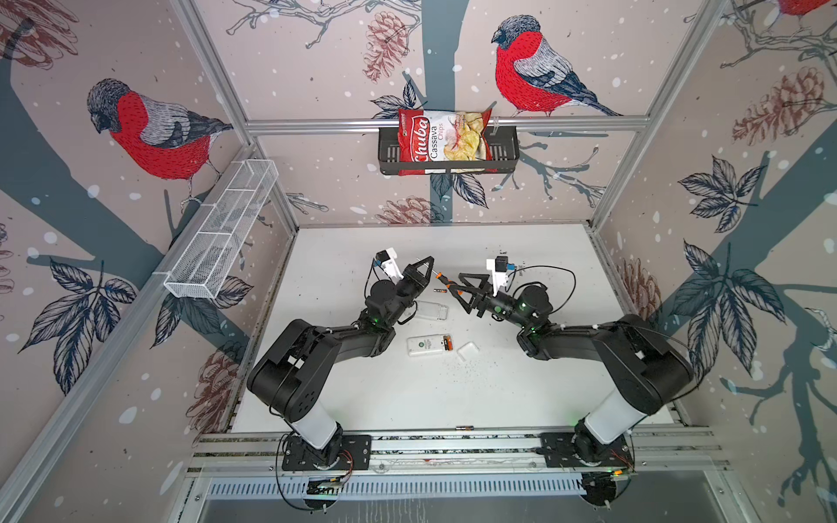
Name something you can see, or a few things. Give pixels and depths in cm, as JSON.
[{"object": "red cassava chips bag", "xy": [423, 136], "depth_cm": 88.3}]
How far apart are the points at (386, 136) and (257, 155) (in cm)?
41.7
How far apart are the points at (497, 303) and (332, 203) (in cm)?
76.0
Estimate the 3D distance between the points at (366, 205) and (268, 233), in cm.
36.2
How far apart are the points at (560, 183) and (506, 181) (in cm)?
19.4
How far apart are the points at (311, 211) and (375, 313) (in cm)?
71.1
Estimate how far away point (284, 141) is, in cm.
101.3
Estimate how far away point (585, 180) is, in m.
1.132
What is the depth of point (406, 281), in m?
0.772
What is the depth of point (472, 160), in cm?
89.3
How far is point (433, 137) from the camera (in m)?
0.885
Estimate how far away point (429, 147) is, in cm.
89.1
